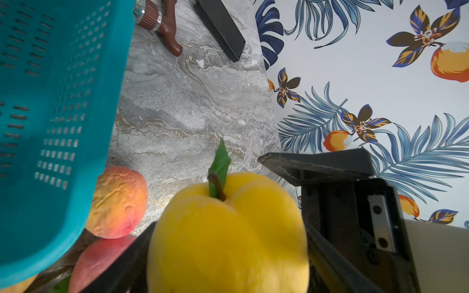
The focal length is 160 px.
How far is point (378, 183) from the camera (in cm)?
14.6
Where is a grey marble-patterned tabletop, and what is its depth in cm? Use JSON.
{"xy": [177, 109], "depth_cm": 30.1}
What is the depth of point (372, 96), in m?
0.475
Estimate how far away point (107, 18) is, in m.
0.150
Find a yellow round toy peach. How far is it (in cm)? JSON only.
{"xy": [228, 241], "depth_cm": 5.9}
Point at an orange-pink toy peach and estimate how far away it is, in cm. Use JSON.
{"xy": [116, 203], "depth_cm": 17.0}
